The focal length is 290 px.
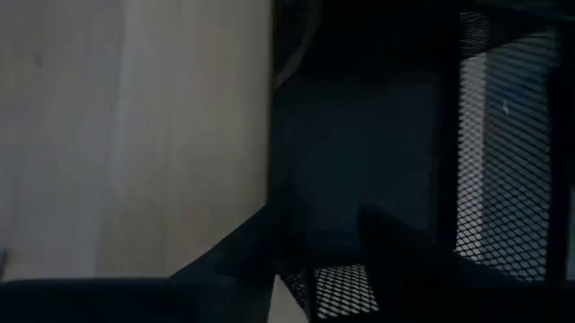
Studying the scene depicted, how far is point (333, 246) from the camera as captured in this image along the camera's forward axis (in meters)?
0.23

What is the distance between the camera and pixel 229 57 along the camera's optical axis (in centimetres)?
26.7

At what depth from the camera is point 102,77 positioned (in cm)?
23.5

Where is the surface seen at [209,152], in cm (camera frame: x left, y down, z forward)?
(6.9, -0.9, 26.0)

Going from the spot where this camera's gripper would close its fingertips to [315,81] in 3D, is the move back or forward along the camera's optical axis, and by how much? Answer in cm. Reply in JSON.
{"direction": "forward", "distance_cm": 11.7}

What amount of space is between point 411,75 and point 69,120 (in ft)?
0.91

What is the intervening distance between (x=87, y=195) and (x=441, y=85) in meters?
0.31

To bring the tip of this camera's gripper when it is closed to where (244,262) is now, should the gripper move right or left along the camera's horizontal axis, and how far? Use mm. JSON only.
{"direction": "left", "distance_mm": 20}

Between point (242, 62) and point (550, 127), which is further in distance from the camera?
point (242, 62)

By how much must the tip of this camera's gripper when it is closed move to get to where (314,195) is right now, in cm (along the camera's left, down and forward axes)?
(-1.1, 0.7, 12.0)

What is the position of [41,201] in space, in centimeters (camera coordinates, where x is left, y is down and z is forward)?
(18.8, 3.0, 22.1)

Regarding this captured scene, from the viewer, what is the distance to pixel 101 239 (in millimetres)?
233

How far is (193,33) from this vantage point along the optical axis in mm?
258

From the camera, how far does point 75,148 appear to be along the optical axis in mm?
228

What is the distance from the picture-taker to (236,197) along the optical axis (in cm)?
26.7

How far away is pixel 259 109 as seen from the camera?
0.28 m

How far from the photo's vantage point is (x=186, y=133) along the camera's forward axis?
0.25 metres

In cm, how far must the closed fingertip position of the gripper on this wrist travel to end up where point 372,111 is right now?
15.5

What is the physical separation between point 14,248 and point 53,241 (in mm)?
24

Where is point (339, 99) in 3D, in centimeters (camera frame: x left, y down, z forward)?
(-4.1, -5.0, 23.3)

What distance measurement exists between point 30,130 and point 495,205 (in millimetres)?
371

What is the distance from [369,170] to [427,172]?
55 mm

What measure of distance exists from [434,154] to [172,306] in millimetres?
261
